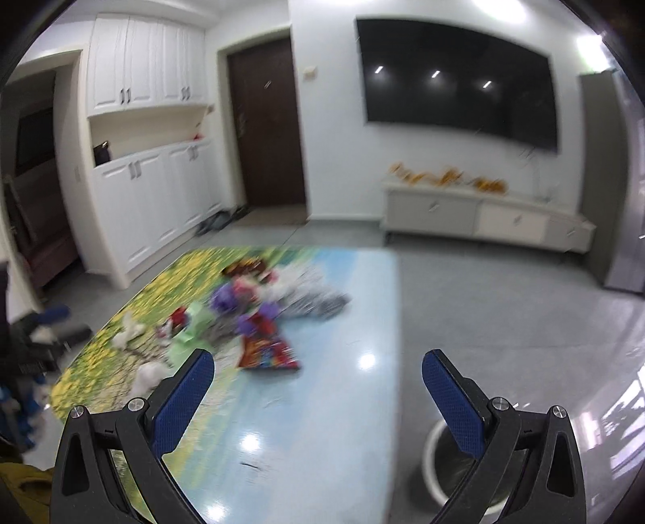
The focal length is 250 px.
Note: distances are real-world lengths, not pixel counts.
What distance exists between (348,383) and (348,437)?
0.229ft

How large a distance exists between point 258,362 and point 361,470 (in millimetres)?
171

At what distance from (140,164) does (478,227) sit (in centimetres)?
249.8

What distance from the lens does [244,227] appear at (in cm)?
223.1

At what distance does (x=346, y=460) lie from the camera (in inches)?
7.63

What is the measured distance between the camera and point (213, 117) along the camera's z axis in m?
2.020

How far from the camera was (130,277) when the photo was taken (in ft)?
4.921

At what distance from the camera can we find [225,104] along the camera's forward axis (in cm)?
201.2

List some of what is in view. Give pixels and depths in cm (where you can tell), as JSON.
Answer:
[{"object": "red wrapper", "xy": [268, 351], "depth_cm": 29.1}, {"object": "black TV", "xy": [456, 81]}, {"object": "white round bin", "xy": [464, 470], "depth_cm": 36.7}, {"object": "white TV cabinet", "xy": [484, 220], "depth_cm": 133.1}]

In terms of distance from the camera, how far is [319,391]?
269 millimetres

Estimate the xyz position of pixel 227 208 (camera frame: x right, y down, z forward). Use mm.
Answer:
(-1016, -805, 2552)

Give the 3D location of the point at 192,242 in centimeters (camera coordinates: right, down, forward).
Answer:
(-116.1, -35.8, 206.3)

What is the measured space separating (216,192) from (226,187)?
0.403 feet

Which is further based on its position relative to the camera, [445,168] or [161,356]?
[445,168]

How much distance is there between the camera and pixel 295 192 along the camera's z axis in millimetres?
2495

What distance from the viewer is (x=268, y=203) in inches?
104.64

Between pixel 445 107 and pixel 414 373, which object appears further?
pixel 445 107

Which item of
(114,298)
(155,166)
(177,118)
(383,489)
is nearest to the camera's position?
(383,489)
